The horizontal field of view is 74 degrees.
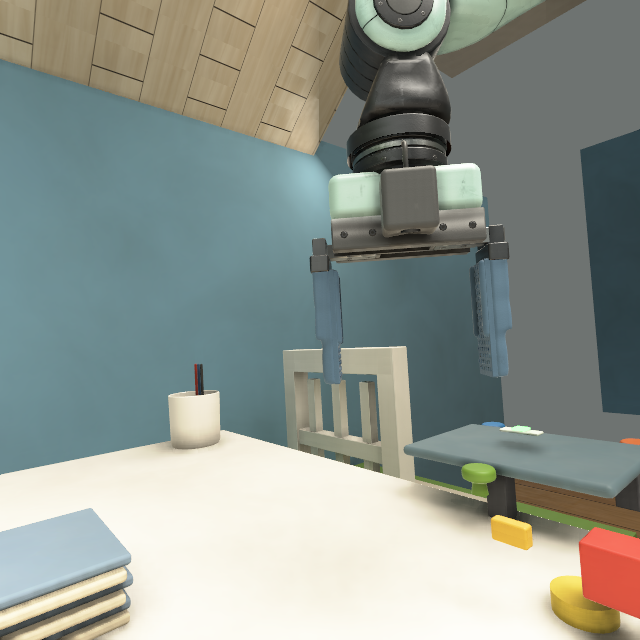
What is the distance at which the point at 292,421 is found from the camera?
1.181 m

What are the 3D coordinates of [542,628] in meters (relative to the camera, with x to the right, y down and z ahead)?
(0.145, 0.201, 0.274)

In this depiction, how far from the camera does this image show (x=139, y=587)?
34.7 cm

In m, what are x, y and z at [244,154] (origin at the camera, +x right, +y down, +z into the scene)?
(-0.259, -0.569, 1.444)

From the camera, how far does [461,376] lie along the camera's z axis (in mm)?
2205

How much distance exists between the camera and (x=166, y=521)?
1.563 feet

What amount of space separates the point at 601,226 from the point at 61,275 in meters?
5.140

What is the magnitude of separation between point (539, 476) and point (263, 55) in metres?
1.364

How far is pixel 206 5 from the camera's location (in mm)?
1127

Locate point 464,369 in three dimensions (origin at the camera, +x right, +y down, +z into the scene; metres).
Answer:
(0.766, 0.262, 2.228)

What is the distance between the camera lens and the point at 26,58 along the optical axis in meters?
1.038

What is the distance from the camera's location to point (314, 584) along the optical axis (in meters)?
0.337

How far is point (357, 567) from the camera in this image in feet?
1.177

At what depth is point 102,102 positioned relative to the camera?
1160mm

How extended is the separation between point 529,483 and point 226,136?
2.564 metres

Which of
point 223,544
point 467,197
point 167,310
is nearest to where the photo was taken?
point 467,197

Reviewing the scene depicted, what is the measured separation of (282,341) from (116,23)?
1.007 meters

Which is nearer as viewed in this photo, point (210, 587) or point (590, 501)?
point (210, 587)

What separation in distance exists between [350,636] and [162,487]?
0.400 metres

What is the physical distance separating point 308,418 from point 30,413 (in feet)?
2.260

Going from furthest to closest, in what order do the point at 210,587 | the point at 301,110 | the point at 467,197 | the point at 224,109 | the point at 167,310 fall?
1. the point at 301,110
2. the point at 224,109
3. the point at 167,310
4. the point at 210,587
5. the point at 467,197

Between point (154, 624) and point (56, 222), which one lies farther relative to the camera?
point (56, 222)

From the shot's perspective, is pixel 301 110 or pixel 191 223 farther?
pixel 301 110
